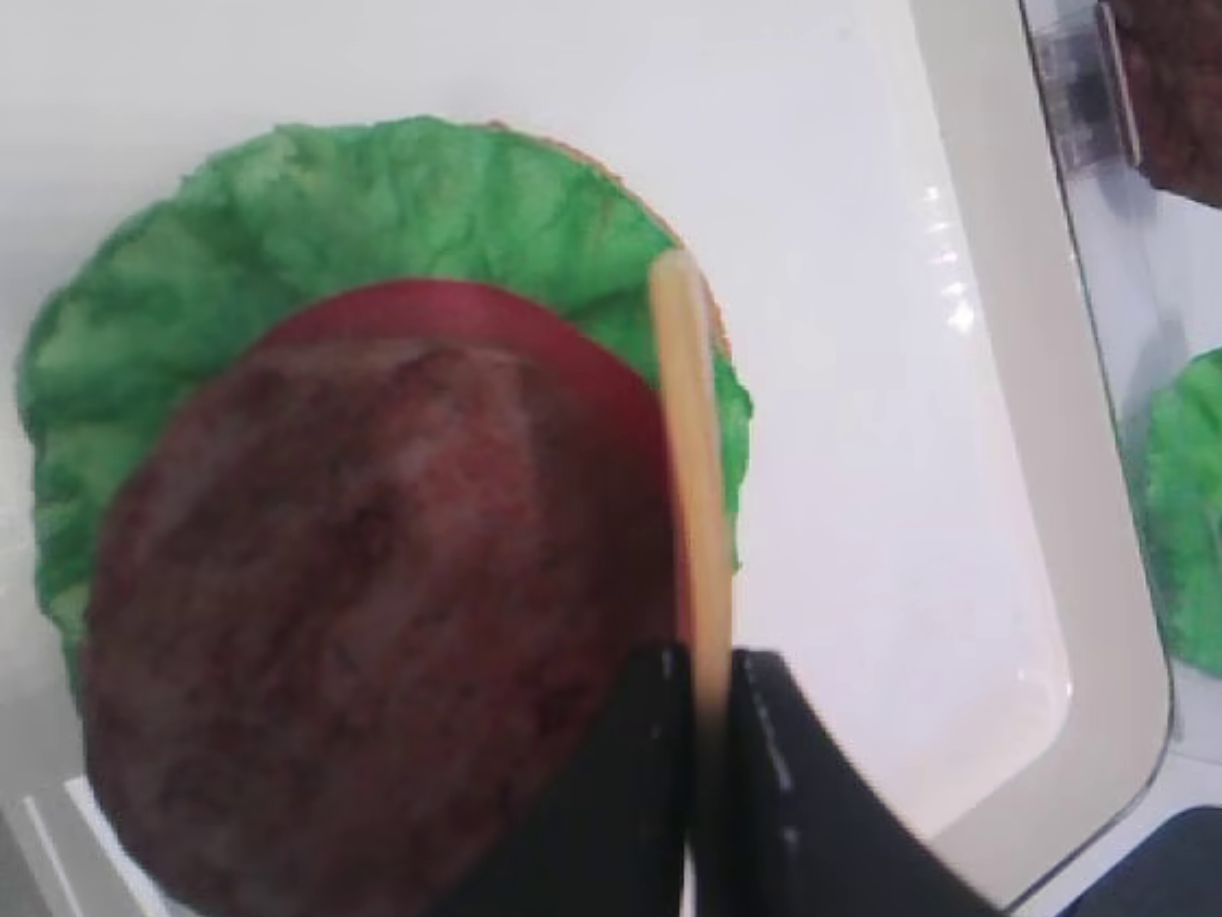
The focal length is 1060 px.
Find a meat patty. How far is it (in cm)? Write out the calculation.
Pixel: (384, 569)
Edges: (142, 864), (546, 378)
Size in the image = sqrt((546 - 142)**2 + (864 - 378)**2) = 632 px
True size ~ 8.3 cm
Depth = focal length * true size / size in the image = 1060 * 8.3 / 632 = 13.9 cm
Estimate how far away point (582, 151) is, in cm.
21.4
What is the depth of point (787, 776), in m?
0.088
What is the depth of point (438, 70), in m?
0.199
